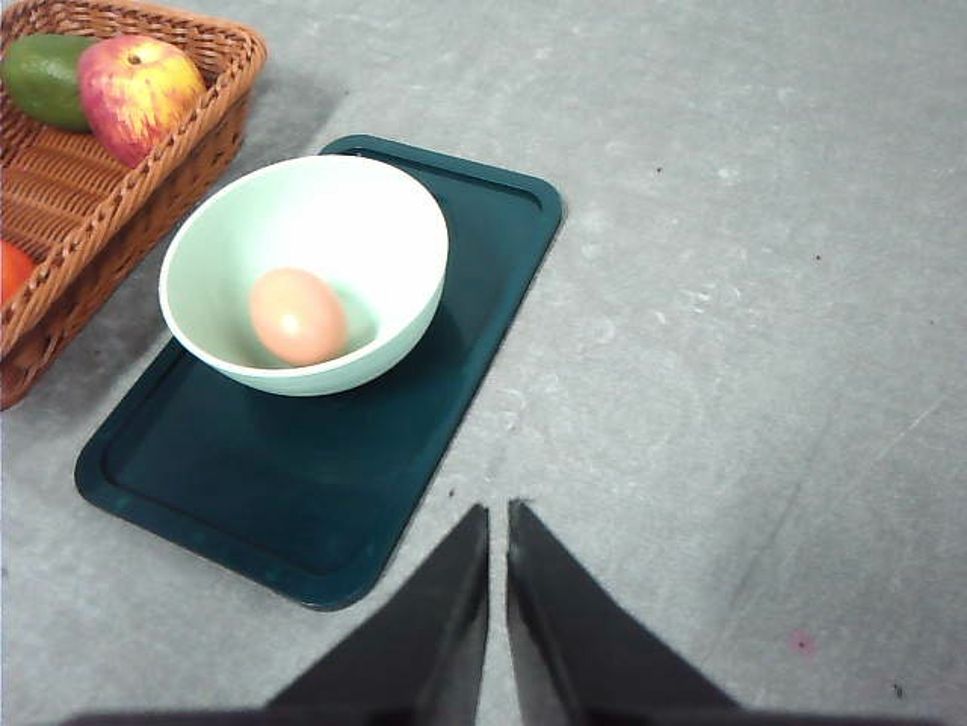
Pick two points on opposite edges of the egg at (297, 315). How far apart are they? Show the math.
Physical size ≈ 4.3 cm
Endpoints: (255, 330), (342, 301)
Size in pixels = √((342 - 255)² + (330 - 301)²) = 92 px
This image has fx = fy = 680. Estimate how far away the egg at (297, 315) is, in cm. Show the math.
Depth = focal length · physical size / size in pixels = 680 · 4.3 / 92 = 31.8 cm
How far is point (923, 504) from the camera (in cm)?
30.3
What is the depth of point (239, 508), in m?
0.32
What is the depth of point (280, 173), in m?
0.35
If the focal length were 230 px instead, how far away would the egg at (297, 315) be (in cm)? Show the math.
Depth = focal length · physical size / size in pixels = 230 · 4.3 / 92 = 10.8 cm
